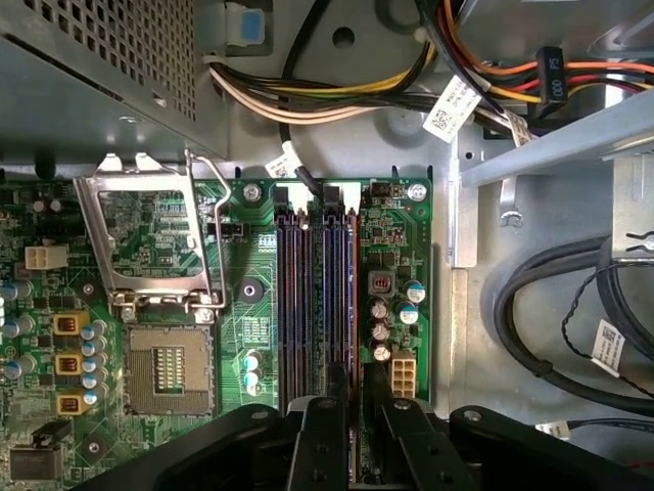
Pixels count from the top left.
the bare processor socket seen at (169, 369) width	3.9 cm.
the bare processor socket seen at (169, 369) depth	18.3 cm.
estimated depth of the small white connector seen at (404, 377)	16.8 cm.
